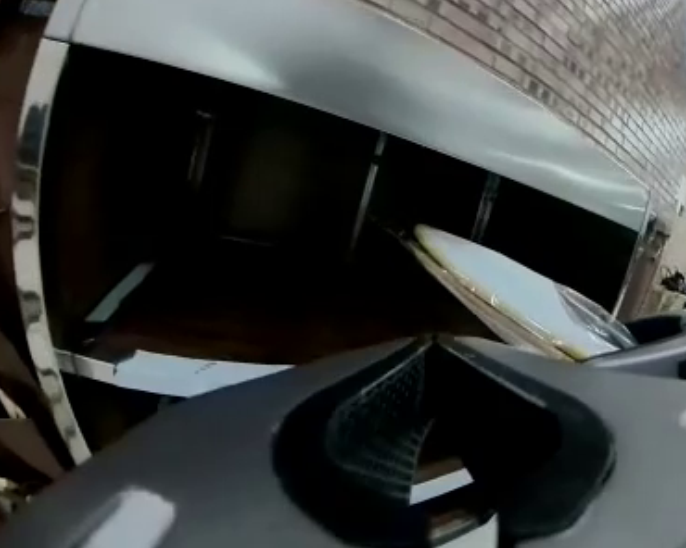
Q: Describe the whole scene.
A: A wrist or gripper camera looks, at a tilt, towards a metal-framed unit with a dark, mostly empty-looking interior. A pale, flattish item with clear, shiny wrapping at one end sticks out on the right, and a small-tiled wall rises behind the unit. The grey body of the gripper, with a dark opening in it, fills the bottom of the view.
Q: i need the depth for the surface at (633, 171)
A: approx. 36 inches
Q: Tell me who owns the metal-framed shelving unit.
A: The photo can't show who owns the shelving unit.
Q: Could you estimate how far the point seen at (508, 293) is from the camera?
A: approx. 7 inches
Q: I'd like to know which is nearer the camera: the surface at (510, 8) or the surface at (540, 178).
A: the surface at (540, 178)
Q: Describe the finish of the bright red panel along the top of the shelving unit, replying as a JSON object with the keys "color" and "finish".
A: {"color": "silver-grey, not bright red", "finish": "smooth and shiny, like metal"}
